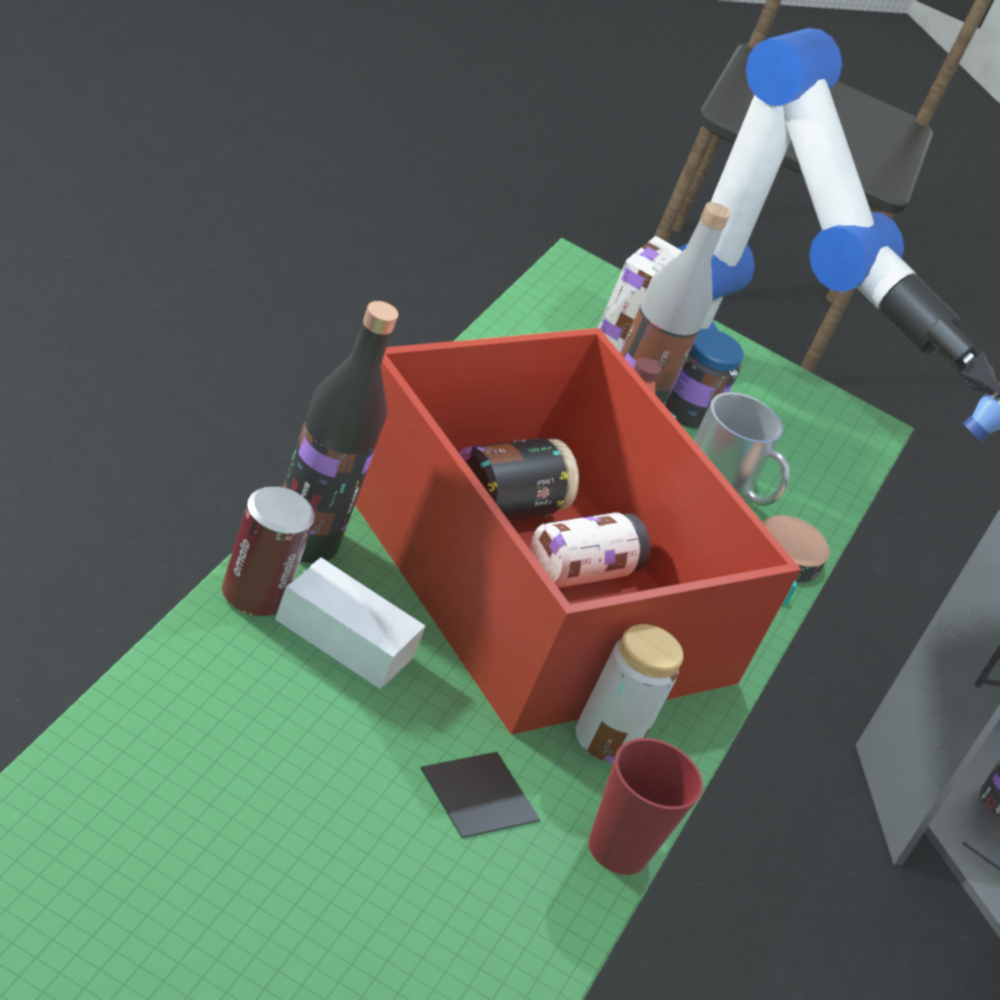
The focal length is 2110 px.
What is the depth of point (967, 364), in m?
2.399
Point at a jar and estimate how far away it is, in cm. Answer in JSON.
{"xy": [629, 691], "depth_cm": 203.0}
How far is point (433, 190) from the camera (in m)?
4.444
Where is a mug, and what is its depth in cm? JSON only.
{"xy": [743, 443], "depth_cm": 241.0}
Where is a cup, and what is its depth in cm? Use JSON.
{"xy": [637, 819], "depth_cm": 192.8}
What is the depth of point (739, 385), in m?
2.703
